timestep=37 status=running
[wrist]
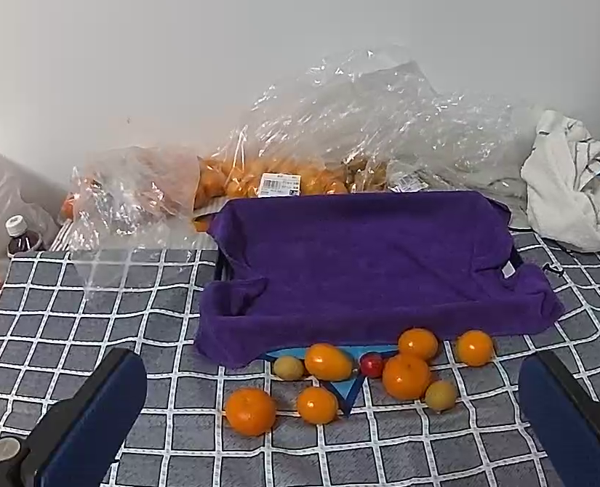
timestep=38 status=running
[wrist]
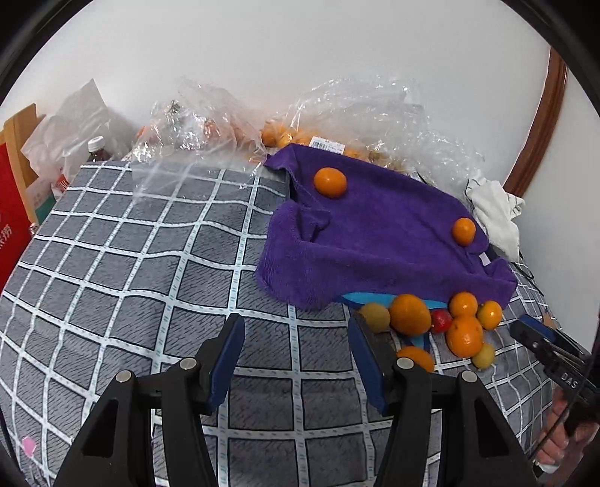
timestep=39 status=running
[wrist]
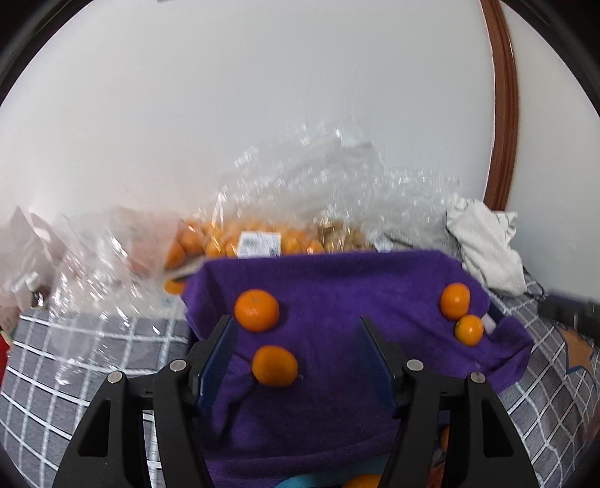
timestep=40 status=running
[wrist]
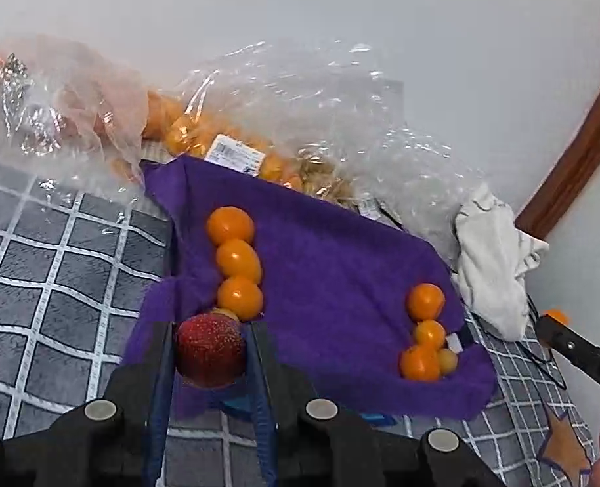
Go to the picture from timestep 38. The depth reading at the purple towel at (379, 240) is 23.9 cm.
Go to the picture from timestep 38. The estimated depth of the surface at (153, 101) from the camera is 33.0 cm.
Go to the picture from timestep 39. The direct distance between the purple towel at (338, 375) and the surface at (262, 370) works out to 6.5 cm.
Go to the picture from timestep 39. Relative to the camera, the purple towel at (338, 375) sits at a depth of 17.0 cm.
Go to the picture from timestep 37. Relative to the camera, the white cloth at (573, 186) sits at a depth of 49.7 cm.
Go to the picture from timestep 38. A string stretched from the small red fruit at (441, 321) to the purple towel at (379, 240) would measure 10.9 cm.
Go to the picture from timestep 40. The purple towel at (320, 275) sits 39.1 cm from the camera.
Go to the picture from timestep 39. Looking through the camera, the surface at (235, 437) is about 11.7 cm away.
